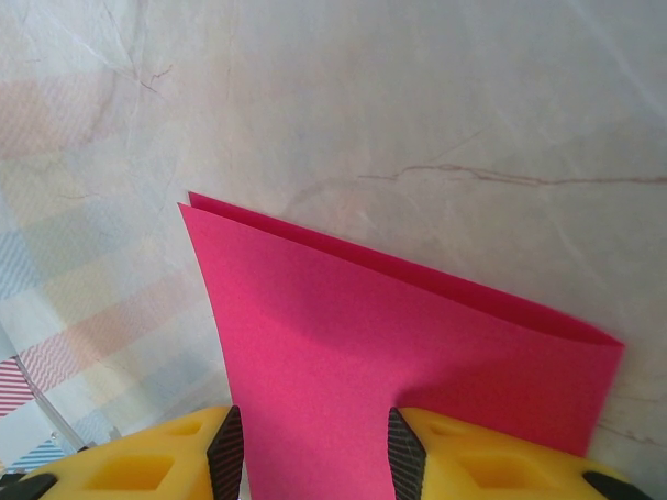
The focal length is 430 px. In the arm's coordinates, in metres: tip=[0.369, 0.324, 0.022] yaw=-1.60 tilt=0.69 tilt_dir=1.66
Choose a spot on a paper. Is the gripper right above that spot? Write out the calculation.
Paper: pixel (338, 330)
Where the gripper would land: (345, 398)
Offset right in the picture: about -0.003 m
Offset up in the picture: about 0.019 m
Picture right, in the arm's axes = (cos(yaw), sin(yaw)) = (cos(-1.60), sin(-1.60)) = (-0.029, -1.000)
Picture up, in the arm's axes = (-sin(yaw), cos(yaw)) = (1.000, -0.029)
Move = offset right * picture right + offset up * picture up = -0.003 * (-0.029, -1.000) + 0.019 * (1.000, -0.029) = (0.019, 0.002) m
New position = tip + move = (0.369, 0.324) + (0.019, 0.002) = (0.388, 0.326) m
Distance to move = sqrt(0.019^2 + 0.002^2) = 0.019 m
Lined up (within 0.02 m)? 0.019 < 0.02, so yes
